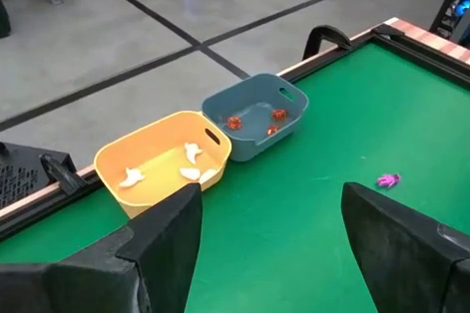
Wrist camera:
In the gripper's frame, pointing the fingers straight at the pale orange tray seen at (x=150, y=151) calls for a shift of 138 mm left and 107 mm down.
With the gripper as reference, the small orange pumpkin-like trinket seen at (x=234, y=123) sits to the left.
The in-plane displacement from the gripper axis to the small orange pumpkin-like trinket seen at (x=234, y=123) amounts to 26 mm left and 92 mm down.
